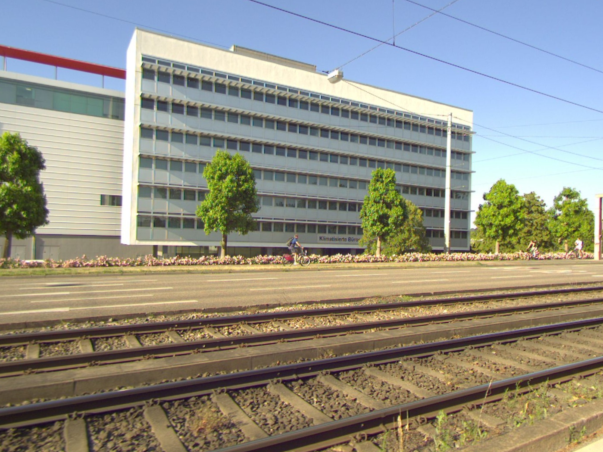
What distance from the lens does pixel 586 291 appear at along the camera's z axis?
13.9 meters

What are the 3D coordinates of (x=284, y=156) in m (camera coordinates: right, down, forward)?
(-2.42, -9.45, 59.78)

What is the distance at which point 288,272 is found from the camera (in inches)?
731

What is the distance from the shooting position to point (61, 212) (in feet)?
198

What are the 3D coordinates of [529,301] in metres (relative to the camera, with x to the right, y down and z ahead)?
(5.47, 1.75, 10.31)

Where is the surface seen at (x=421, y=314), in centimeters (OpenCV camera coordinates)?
(233, 165, 830)

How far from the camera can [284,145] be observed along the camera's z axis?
59.9 meters

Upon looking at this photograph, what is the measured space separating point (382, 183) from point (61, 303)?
83.6 ft

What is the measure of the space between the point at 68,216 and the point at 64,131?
12002mm

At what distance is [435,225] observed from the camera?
73020 mm

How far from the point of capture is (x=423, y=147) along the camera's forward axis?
7358 centimetres

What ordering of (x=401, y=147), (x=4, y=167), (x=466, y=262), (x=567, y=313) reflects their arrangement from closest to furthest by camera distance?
1. (x=567, y=313)
2. (x=4, y=167)
3. (x=466, y=262)
4. (x=401, y=147)

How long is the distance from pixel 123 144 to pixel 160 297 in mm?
48976

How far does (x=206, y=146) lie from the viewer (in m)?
54.1

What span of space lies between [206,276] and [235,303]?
729 centimetres

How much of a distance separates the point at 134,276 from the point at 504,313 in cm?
1283

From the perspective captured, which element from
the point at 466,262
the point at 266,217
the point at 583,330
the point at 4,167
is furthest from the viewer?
the point at 266,217

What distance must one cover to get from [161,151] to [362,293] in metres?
44.5

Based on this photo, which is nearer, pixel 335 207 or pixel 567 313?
pixel 567 313

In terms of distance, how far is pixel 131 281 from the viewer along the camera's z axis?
1416 centimetres

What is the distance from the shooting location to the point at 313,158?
6233 cm

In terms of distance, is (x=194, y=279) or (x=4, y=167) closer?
(x=194, y=279)

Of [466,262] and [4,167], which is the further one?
[466,262]
